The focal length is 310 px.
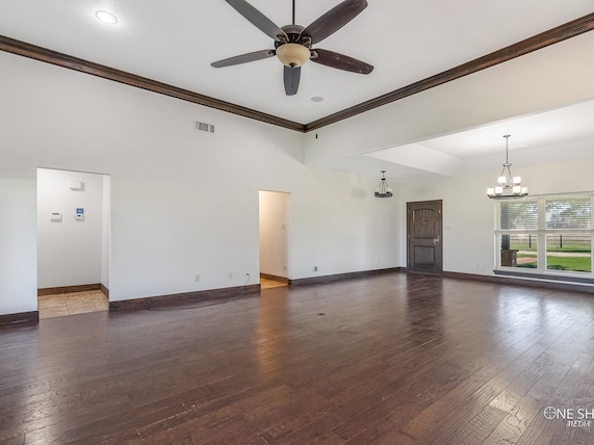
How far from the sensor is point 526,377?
2.68 metres

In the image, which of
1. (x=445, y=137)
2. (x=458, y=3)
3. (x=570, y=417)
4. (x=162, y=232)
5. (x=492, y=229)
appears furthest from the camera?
(x=492, y=229)

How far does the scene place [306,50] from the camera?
276 cm

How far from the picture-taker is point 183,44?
3953mm

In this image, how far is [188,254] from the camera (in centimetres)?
550

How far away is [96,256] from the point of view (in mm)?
6571

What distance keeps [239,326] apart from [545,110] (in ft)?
15.3

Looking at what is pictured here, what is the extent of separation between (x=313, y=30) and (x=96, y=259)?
6427 mm

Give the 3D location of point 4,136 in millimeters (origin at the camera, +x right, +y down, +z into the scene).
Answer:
(-3818, -1121, 3985)

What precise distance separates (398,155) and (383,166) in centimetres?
54

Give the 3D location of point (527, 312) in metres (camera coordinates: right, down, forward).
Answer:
(3.66, 1.43, 4.92)

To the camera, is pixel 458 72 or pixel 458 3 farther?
pixel 458 72

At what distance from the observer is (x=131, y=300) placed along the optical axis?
4.91 meters

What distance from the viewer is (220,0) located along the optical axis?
3184 mm

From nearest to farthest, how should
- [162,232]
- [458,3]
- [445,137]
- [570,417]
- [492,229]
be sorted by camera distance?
[570,417]
[458,3]
[162,232]
[445,137]
[492,229]

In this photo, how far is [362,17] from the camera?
3413 millimetres

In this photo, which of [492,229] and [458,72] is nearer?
[458,72]

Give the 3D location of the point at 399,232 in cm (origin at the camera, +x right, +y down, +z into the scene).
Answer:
(330, 32, 992)

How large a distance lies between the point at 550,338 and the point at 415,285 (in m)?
3.64

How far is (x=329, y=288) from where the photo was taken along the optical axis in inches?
268

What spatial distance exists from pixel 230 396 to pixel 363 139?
488 centimetres

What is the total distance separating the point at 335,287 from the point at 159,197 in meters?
4.10

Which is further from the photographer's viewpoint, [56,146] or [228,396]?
[56,146]
